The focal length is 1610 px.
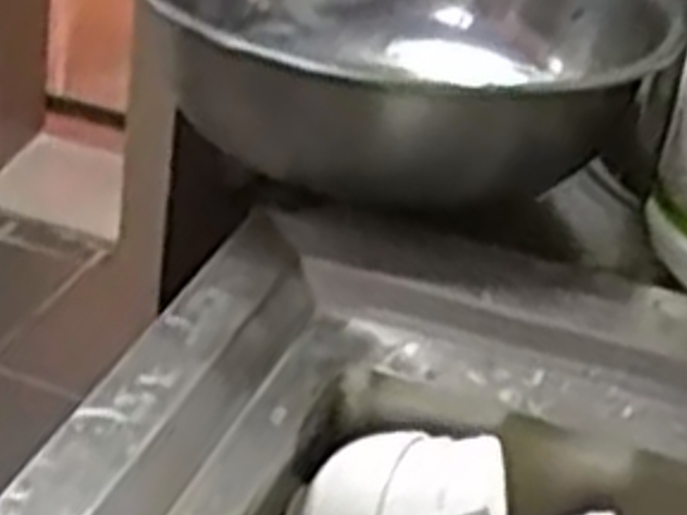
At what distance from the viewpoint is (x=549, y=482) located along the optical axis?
2.692 feet

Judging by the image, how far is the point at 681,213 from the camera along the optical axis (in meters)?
0.92

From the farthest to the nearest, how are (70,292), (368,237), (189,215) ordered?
(70,292)
(189,215)
(368,237)

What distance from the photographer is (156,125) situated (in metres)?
1.53

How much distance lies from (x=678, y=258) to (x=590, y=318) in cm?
8.8

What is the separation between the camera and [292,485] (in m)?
0.83

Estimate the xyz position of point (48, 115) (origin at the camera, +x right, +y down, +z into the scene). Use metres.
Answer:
(-0.471, -0.227, 2.580)

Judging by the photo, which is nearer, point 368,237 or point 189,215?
point 368,237

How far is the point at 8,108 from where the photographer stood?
248.8 cm

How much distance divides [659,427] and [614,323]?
0.07 m

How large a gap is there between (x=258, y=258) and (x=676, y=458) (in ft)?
0.83

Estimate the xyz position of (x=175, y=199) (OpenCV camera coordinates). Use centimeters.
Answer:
(-15.9, -5.5, 152.2)

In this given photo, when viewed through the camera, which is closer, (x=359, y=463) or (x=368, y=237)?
(x=359, y=463)

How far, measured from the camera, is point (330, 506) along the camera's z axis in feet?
2.58

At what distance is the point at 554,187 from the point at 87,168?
1.51 m

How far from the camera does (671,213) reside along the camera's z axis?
929 millimetres

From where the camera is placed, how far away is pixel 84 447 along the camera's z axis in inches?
28.64

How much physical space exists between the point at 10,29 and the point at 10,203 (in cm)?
27.3

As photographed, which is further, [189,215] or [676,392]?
[189,215]

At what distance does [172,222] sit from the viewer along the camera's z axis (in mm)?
1515

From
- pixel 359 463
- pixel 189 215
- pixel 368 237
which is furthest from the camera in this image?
pixel 189 215

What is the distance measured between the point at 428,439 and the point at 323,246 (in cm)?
15.2

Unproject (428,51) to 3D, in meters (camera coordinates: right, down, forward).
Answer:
(0.059, -0.145, 1.125)
